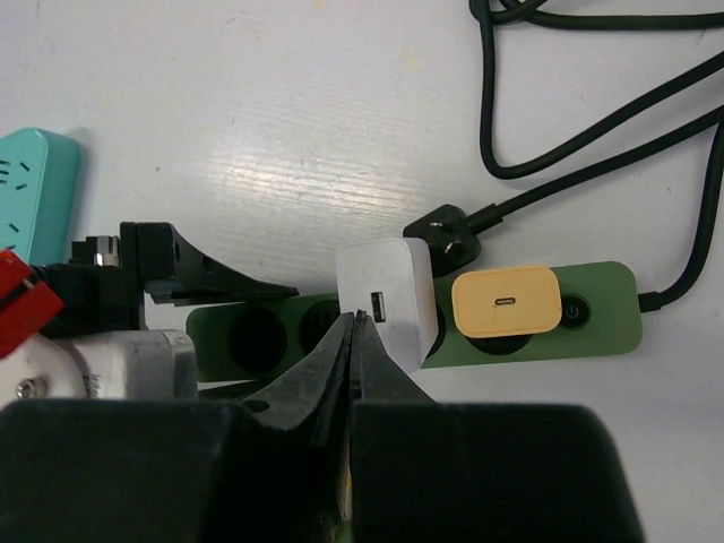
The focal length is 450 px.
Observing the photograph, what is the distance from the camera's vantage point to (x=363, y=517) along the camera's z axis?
0.029 meters

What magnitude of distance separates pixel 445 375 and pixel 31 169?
11.84 inches

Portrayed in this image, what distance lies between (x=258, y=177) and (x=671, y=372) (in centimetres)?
26.4

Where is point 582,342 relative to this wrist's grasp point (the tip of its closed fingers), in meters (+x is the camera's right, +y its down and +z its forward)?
(0.107, 0.017, 0.064)

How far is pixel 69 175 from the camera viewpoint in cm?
31.3

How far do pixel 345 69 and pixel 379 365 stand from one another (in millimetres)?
227

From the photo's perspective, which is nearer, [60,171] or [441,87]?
[441,87]

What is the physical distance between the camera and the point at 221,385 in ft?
0.878

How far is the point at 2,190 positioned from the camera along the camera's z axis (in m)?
0.295

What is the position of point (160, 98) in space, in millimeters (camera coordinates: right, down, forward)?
(-146, -117, 304)

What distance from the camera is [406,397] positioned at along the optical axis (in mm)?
81

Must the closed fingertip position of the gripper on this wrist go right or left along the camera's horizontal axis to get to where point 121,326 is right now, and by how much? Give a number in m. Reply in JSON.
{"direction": "left", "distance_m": 0.051}

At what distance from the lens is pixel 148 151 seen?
30.7 cm

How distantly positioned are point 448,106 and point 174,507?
0.261 meters

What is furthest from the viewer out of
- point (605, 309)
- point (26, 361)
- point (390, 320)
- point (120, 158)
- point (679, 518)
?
point (120, 158)

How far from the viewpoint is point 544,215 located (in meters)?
0.247

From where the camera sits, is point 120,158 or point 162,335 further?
point 120,158

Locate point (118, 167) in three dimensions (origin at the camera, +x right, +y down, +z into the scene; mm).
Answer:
(-180, -72, 313)

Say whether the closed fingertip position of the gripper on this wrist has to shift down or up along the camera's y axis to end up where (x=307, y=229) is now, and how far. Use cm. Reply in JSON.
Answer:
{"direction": "up", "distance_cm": 4.4}

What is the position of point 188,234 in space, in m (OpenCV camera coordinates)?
(-0.124, -0.023, 0.300)

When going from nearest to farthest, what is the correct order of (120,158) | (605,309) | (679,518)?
1. (605,309)
2. (679,518)
3. (120,158)

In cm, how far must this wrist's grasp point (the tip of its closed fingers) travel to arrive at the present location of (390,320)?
3.7

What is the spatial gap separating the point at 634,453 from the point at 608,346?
73 mm

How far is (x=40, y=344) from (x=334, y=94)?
0.225 meters

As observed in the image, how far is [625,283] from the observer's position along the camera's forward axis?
20.9 cm

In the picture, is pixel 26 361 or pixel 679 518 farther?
pixel 679 518

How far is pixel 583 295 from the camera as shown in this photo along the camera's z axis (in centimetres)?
21.2
